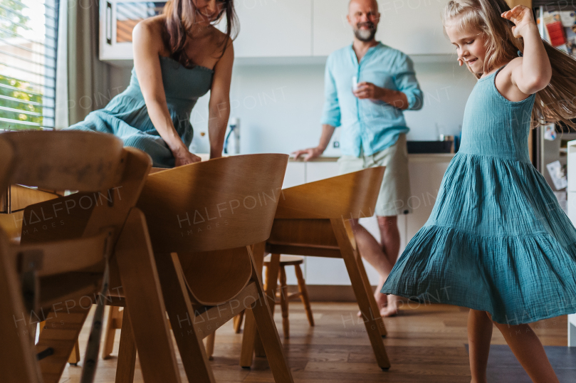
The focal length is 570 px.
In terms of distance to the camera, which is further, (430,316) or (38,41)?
(38,41)

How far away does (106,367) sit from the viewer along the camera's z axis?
205 centimetres

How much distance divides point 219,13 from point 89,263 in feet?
4.28

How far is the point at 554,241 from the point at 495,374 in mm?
738

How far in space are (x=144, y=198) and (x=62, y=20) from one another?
8.82ft

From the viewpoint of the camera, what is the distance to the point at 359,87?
286 centimetres

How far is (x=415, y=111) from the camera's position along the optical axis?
370 cm

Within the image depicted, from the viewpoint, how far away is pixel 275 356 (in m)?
1.44

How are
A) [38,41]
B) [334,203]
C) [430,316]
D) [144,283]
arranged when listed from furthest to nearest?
[38,41] > [430,316] > [334,203] > [144,283]

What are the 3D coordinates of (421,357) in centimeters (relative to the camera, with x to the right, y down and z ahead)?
(48, 60, 204)

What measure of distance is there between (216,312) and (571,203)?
1565 millimetres

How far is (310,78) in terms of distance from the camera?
3.82m

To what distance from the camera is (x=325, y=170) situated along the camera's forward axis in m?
3.28

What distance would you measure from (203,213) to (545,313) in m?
0.75

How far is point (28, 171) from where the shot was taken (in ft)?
2.19

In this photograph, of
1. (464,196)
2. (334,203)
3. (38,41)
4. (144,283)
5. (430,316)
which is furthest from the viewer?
(38,41)

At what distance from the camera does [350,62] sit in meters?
3.10

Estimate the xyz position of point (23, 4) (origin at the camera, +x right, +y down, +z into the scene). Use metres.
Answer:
(-1.43, -1.02, 3.22)

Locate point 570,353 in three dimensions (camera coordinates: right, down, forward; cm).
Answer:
(105, 60, 206)

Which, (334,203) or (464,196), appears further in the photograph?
(334,203)

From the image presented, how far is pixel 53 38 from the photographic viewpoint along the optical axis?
3.47 metres

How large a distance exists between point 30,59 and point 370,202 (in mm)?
2212

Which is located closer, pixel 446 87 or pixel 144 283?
pixel 144 283
